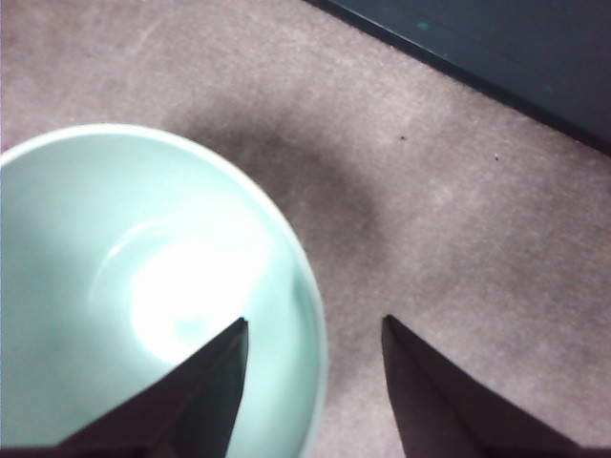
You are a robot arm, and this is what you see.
Looking through the camera, the bowl at 143,286 is about 16.6cm away.
The distance of the point at 333,279 from the bowl at 143,286 is about 7.3cm.
The grey table at 431,191 appears at a camera distance of 15.9cm.
For the point at 143,203 versus the point at 136,50, the deeper object is the point at 136,50.
Relative to the camera, the point at 490,75 sits at a depth of 15.1cm.
Between the point at 527,31 and the grey table at 431,191, the distance is 6.5cm.
